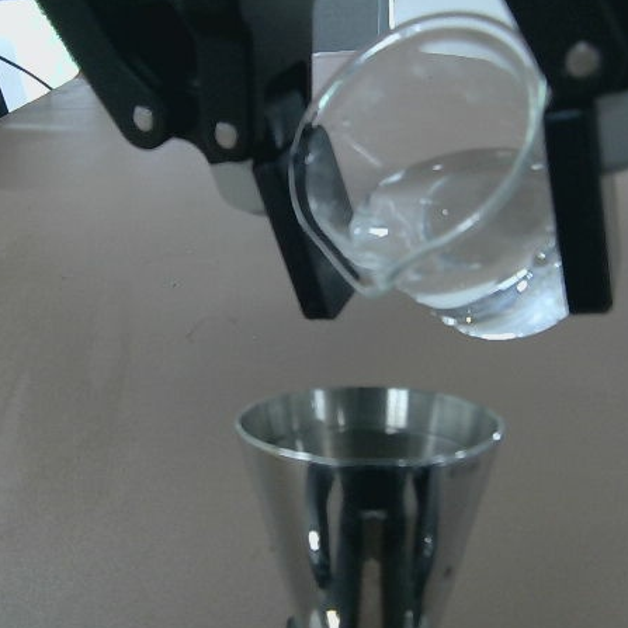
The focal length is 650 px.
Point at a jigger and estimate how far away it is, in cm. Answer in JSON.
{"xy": [370, 475], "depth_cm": 9.9}
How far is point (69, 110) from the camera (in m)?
0.964
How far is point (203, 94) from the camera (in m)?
0.115
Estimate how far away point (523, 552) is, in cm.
26.6
